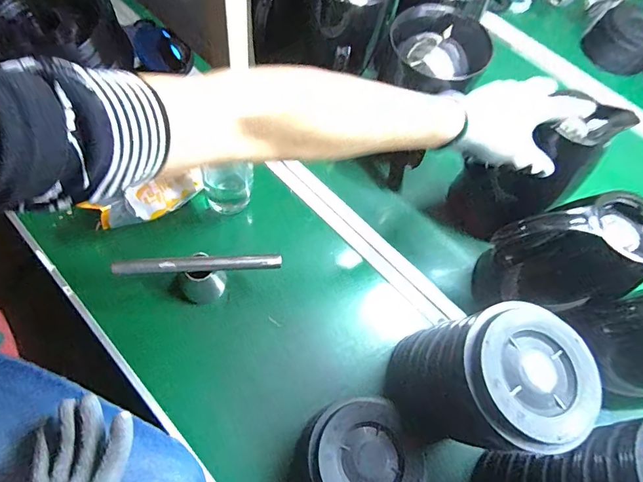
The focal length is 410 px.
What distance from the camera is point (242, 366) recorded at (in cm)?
51.3

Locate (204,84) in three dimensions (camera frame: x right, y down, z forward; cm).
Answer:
(-7.9, -10.4, 26.7)

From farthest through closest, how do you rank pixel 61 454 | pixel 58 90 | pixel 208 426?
pixel 208 426 → pixel 61 454 → pixel 58 90

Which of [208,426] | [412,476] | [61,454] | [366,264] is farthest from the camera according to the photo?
[366,264]

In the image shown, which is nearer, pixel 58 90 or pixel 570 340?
pixel 58 90

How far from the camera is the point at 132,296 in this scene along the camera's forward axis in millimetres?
533

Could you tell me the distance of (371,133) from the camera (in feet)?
1.141

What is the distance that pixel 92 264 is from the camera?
1.754 feet

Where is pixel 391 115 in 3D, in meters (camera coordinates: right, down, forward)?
(0.059, -0.107, 0.357)

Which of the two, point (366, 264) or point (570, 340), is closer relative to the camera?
point (570, 340)

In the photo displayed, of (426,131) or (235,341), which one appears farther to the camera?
(235,341)

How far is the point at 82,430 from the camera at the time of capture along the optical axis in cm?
35.8

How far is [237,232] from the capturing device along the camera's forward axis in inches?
22.97

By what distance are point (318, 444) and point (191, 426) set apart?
16.7 cm

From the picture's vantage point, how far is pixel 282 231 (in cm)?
59.4

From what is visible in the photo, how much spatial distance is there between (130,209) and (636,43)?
3.065 ft

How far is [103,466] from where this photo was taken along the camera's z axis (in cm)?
34.7

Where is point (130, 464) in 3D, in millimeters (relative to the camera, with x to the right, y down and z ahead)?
(-185, 217, 380)

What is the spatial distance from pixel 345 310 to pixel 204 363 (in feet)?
0.657

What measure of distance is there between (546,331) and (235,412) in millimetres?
348

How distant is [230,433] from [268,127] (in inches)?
14.72

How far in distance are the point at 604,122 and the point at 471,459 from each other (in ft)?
1.373

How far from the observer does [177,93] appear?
0.254 meters
